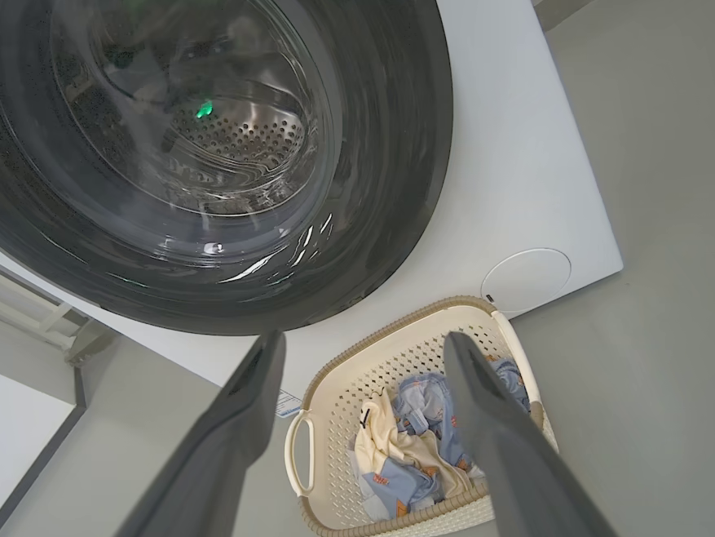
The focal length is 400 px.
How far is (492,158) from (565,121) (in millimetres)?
64

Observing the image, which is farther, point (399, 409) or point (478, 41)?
point (399, 409)

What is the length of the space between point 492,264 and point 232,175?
0.976 ft

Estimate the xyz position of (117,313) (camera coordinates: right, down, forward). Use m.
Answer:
(-0.272, 0.051, 0.459)

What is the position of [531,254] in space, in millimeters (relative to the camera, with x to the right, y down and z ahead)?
(189, -16, 447)

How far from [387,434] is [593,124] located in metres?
0.588

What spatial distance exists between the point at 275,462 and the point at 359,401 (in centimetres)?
21.9

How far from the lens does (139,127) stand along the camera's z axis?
0.392 meters

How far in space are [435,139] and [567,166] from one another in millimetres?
148

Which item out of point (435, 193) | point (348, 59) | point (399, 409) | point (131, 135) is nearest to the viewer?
point (348, 59)

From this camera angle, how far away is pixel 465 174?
378mm

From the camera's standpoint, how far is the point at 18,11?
290 mm

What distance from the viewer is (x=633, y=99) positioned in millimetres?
641

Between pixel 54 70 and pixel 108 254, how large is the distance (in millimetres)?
172

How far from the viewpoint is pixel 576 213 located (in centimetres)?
41.2

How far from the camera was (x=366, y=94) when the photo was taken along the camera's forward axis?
303 millimetres

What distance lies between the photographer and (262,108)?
1.260 ft

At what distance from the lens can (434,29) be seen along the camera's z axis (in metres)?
0.266

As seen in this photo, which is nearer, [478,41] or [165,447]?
[478,41]

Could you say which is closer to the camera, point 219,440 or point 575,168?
point 219,440

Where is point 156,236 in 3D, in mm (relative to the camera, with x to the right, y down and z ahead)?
(-215, -35, 435)

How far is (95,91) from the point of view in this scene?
0.358m

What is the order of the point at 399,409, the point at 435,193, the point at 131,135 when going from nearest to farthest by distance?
the point at 435,193
the point at 131,135
the point at 399,409
